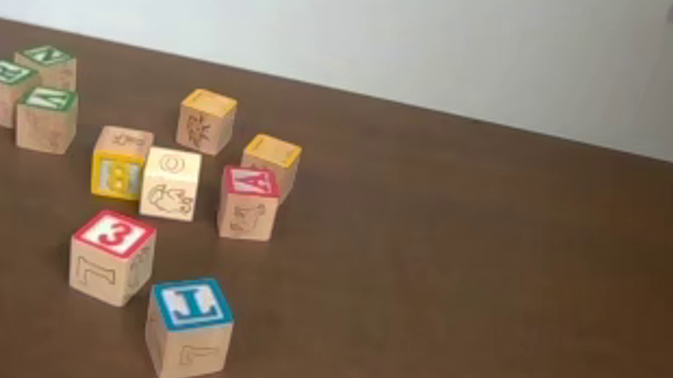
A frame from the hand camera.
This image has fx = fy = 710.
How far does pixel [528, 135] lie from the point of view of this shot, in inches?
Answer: roughly 25.3 inches
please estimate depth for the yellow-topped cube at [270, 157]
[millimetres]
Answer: roughly 436 millimetres
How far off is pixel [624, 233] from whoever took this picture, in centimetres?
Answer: roughly 53.3 centimetres
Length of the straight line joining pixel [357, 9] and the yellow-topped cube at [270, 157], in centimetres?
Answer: roughly 21.1 centimetres
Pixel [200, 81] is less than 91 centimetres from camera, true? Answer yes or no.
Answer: yes
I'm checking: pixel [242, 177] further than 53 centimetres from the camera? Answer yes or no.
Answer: no
